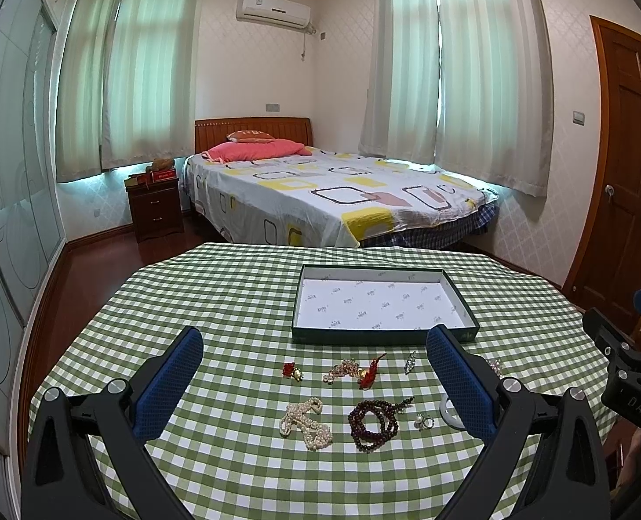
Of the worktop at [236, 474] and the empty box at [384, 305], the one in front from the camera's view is the worktop.
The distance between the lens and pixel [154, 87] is 1.70m.
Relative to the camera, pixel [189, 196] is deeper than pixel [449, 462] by 1.94m.
